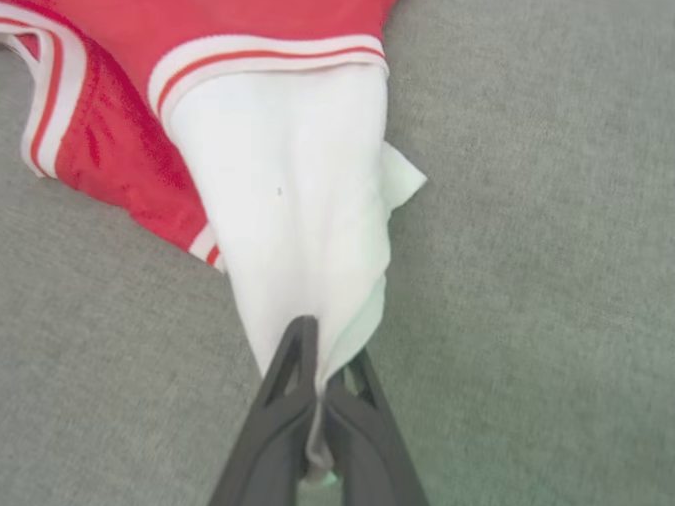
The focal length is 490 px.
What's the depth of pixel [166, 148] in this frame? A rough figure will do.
Along the camera's viewing axis, pixel [166, 148] is 0.18m out.
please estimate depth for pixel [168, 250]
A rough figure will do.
From the viewpoint of this photo, pixel [168, 250] is 0.18m away.
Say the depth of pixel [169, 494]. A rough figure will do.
In camera coordinates, pixel [169, 494] has a depth of 0.15m.
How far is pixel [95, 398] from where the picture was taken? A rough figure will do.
The camera is separated from pixel [95, 398] by 0.17m.
